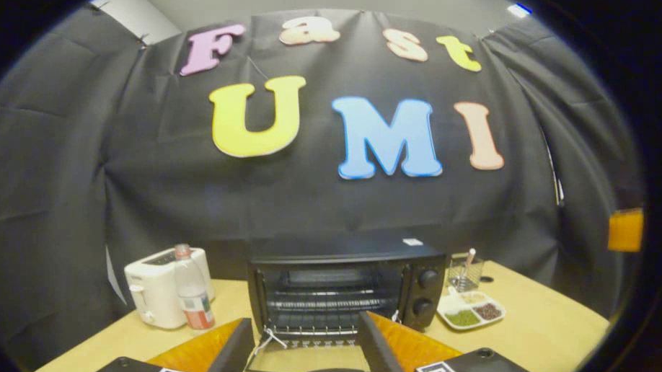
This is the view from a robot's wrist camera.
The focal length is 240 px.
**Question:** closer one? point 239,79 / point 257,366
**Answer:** Between point 239,79 and point 257,366, the one that comes first in depth is point 257,366.

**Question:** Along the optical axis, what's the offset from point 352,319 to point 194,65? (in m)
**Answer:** The depth of point 194,65 exceeds that of point 352,319 by 0.371m.

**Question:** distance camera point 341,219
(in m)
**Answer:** Point 341,219 lies at roughly 0.715m from the camera.

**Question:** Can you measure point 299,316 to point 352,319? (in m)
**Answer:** The actual distance between point 299,316 and point 352,319 is close to 0.113m.

